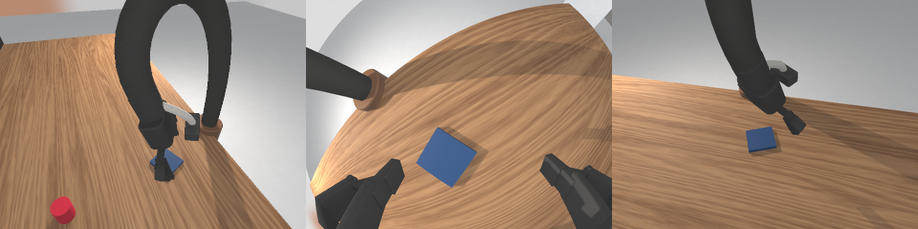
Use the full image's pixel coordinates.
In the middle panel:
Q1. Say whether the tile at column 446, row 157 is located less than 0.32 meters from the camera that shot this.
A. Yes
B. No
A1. A

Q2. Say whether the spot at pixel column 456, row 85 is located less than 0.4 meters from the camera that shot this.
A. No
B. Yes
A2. B

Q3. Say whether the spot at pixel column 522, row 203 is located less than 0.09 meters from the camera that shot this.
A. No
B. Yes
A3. A

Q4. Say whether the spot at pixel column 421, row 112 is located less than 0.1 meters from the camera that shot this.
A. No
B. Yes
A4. A

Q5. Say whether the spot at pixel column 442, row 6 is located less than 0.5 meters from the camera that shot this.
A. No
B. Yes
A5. A

